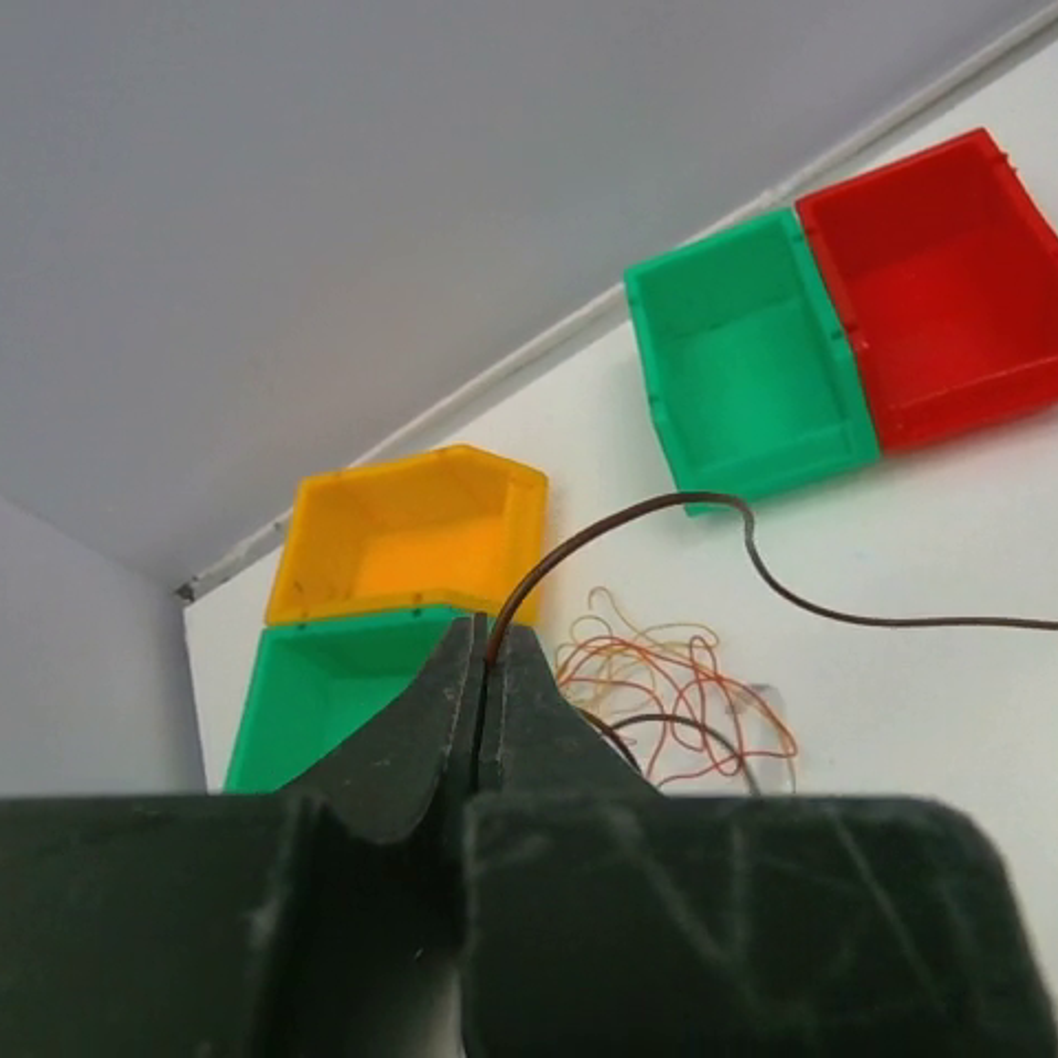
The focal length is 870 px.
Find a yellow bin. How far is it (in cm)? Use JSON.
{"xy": [437, 527], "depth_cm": 66.0}
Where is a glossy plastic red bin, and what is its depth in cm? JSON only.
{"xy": [955, 287], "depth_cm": 56.9}
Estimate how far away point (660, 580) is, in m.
0.562
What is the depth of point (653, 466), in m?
0.610
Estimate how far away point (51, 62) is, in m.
0.474
